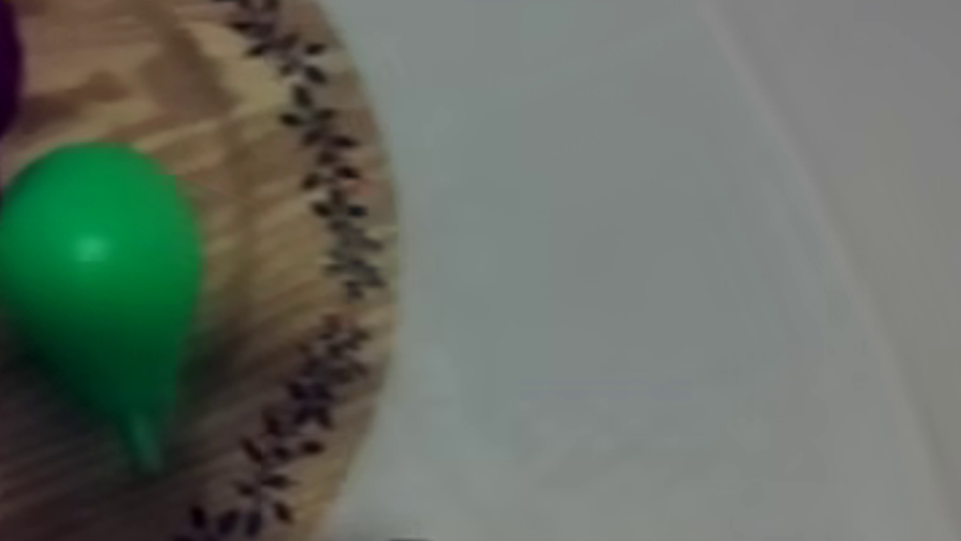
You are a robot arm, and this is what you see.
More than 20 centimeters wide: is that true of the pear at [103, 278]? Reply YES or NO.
NO
